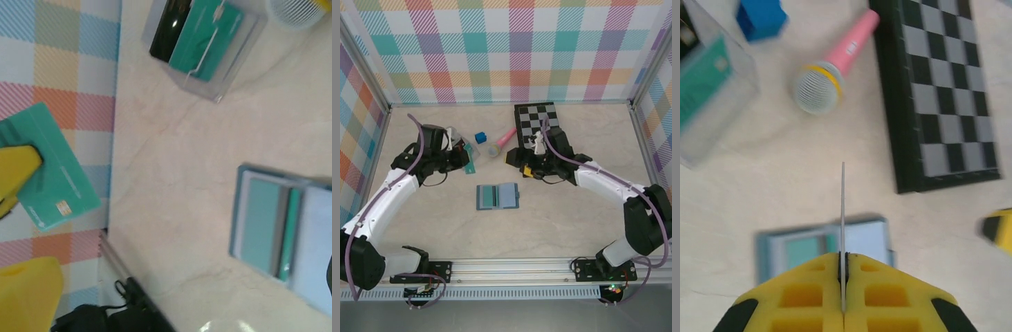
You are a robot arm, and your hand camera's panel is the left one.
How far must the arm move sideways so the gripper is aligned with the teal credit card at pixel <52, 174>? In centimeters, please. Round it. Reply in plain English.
The TCP must translate sideways to align with the teal credit card at pixel <52, 174>, by 10 centimeters left.
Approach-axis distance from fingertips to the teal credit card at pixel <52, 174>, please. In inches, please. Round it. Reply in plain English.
To be level with the teal credit card at pixel <52, 174>, the gripper must still advance 4 inches.
